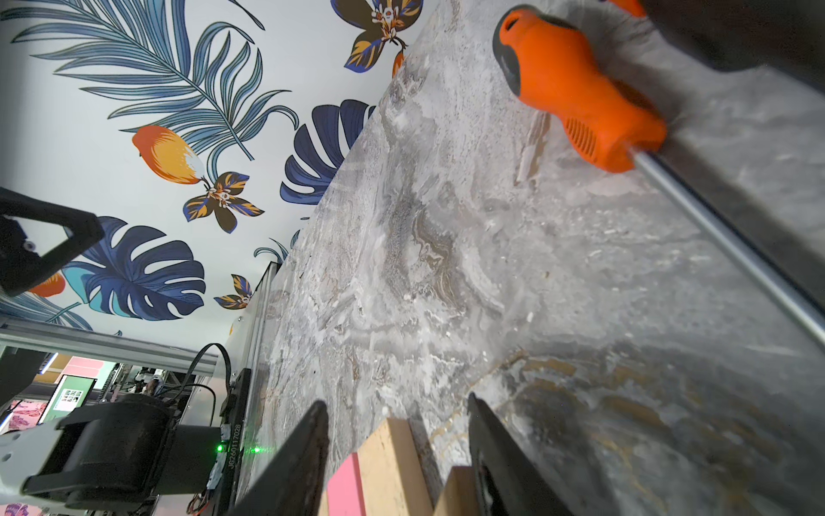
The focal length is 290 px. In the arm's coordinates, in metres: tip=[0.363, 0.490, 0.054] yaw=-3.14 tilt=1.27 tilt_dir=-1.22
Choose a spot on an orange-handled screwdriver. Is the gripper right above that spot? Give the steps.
Orange-handled screwdriver: pixel (614, 127)
Where the gripper would land: (477, 430)
Offset right in the picture ≈ 0.087 m
Offset up in the picture ≈ 0.069 m
Picture right, in the arm's axes = (cos(yaw), sin(yaw)) = (cos(-3.14), sin(-3.14)) = (-1.000, -0.002)
Picture up, in the arm's axes = (-sin(yaw), cos(yaw)) = (0.002, -1.000)
Move = offset right × picture right + offset up × picture up = 0.087 × (-1.000, -0.002) + 0.069 × (0.002, -1.000) = (-0.087, -0.069) m
New position = tip + move = (0.363, 0.490) + (-0.087, -0.069) = (0.276, 0.421) m
Length of the move = √((-0.087)² + (-0.069)²) = 0.111 m
Lined up (within 0.02 m)? 0.111 ≥ 0.02, so no
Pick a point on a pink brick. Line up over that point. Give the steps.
Pink brick: pixel (345, 493)
Where the gripper would land: (477, 430)
Offset right in the picture ≈ -0.075 m
Offset up in the picture ≈ -0.020 m
Picture right, in the arm's axes = (cos(yaw), sin(yaw)) = (cos(-3.14), sin(-3.14)) = (-1.000, -0.002)
Picture up, in the arm's axes = (-sin(yaw), cos(yaw)) = (0.002, -1.000)
Move = offset right × picture right + offset up × picture up = -0.075 × (-1.000, -0.002) + (-0.020) × (0.002, -1.000) = (0.075, 0.020) m
New position = tip + move = (0.363, 0.490) + (0.075, 0.020) = (0.438, 0.510) m
Length of the move = √(0.075² + 0.020²) = 0.078 m
Lined up to begin with (within 0.02 m)? 0.078 ≥ 0.02, so no
